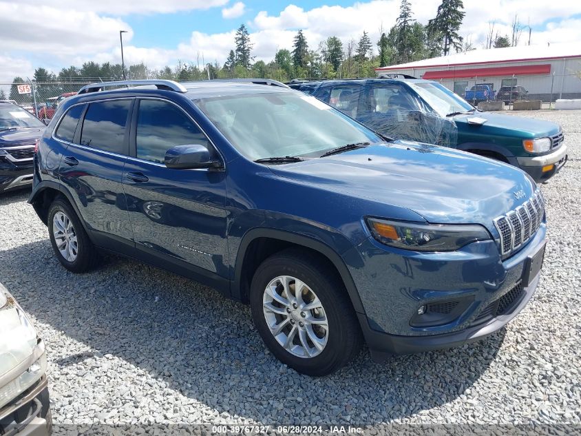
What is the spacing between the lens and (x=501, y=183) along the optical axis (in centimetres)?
301

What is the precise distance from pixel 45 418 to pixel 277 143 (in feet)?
7.33

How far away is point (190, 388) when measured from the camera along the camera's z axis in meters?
2.97

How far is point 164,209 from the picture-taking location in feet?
11.8

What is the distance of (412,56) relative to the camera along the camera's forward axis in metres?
70.4

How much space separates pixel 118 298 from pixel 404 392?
2748 millimetres

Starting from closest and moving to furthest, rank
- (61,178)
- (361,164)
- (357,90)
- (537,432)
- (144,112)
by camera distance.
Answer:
(537,432) → (361,164) → (144,112) → (61,178) → (357,90)

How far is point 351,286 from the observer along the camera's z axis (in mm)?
2636

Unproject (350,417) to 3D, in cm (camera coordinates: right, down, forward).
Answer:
(34, 114, 266)

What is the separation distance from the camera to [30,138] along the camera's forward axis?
28.8 ft

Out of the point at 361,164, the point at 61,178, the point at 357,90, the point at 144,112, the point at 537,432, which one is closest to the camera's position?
the point at 537,432

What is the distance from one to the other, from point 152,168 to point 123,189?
0.43 metres

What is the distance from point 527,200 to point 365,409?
66.6 inches

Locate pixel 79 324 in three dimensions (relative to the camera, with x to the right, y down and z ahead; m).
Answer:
(-1.75, 0.88, 3.87)

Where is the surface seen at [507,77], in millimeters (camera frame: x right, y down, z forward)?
(19258, -12452, 41361)

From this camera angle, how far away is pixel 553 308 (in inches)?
149

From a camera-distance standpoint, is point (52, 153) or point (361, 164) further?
point (52, 153)

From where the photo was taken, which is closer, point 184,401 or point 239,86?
point 184,401

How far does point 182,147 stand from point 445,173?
1773 mm

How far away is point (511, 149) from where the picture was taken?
6541 millimetres

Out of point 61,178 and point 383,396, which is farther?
point 61,178

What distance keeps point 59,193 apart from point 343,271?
3623 millimetres

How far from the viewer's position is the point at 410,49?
7417 cm
